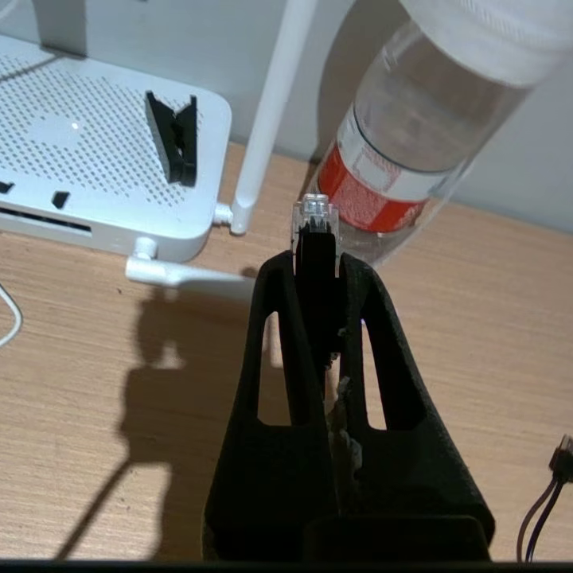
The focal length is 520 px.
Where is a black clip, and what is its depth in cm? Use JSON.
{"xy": [174, 143], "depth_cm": 31.6}
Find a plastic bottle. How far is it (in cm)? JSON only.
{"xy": [407, 151], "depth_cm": 24.4}
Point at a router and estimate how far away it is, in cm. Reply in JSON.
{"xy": [33, 134], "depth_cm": 30.5}
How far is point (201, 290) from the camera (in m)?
0.32
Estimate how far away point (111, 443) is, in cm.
27.4
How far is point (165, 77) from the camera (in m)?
0.34
